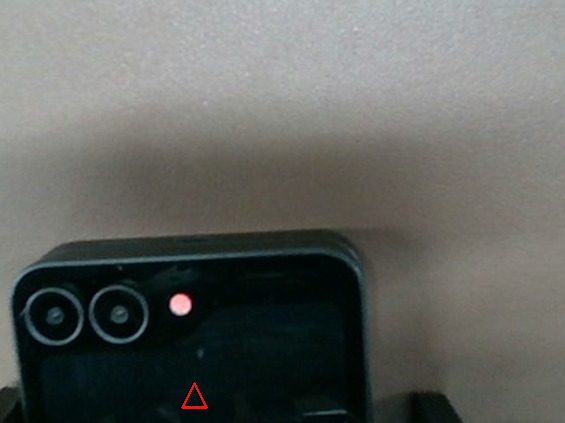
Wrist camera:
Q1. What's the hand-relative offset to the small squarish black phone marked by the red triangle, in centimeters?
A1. The fingertips need to go 0.4 cm to the left, 1.9 cm up and 3.6 cm back.

